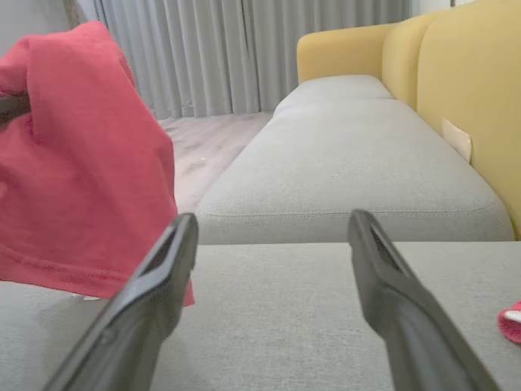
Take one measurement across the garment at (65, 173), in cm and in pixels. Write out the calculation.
True size ≈ 16.1 cm
Opposite edges: (16, 282), (121, 50)
Size in pixels = √((121 − 16)² + (282 − 50)²) = 255 px
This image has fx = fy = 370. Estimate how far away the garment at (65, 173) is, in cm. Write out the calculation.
Distance = focal length × true size ÷ size in pixels = 370 × 16.1 ÷ 255 = 23.4 cm
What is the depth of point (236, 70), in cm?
371.3
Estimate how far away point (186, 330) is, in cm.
31.4
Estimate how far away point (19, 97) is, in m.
0.24
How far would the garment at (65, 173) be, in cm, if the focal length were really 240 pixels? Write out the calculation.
Distance = focal length × true size ÷ size in pixels = 240 × 16.1 ÷ 255 = 15.2 cm
